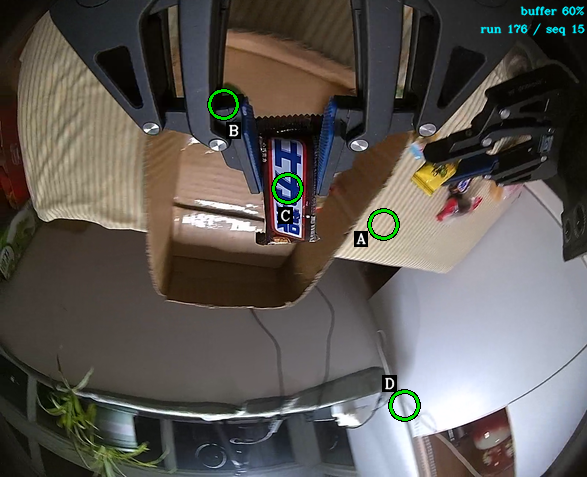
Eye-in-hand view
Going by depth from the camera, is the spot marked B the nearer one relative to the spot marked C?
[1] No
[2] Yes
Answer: [2] Yes
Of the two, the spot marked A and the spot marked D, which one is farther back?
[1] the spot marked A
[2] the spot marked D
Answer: [2] the spot marked D
